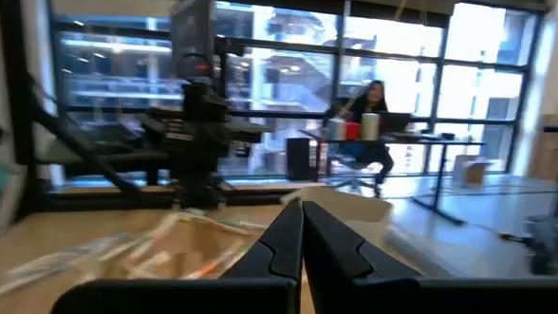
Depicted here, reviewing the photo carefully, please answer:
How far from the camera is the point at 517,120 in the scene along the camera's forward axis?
176.43 inches

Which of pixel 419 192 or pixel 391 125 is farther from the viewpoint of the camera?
pixel 419 192

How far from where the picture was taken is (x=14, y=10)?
58.2 centimetres

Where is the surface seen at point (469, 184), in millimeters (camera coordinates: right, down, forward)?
(2549, 368, 4106)

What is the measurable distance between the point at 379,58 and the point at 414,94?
2.278 feet

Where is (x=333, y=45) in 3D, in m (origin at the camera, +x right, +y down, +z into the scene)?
(0.661, -1.357, 3.726)

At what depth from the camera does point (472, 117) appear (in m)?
4.320

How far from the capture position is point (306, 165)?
3.673m

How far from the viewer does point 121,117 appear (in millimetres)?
3404

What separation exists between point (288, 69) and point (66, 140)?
127.87 inches

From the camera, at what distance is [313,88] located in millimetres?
3786

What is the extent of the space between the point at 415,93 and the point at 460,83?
715 millimetres

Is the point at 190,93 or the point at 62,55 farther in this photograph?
the point at 62,55

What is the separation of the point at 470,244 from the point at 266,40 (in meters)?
2.899

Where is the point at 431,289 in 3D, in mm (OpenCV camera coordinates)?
(17, 15, 35)

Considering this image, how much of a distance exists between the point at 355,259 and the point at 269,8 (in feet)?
12.621

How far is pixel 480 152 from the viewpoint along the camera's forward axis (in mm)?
4475

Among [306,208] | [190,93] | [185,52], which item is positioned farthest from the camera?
[185,52]

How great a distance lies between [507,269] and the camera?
2.149 meters

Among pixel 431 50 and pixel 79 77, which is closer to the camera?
pixel 79 77

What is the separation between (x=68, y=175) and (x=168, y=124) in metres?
0.550

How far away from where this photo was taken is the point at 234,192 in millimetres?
835

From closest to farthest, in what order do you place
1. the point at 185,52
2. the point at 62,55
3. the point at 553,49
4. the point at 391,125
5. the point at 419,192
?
the point at 185,52 → the point at 391,125 → the point at 62,55 → the point at 419,192 → the point at 553,49
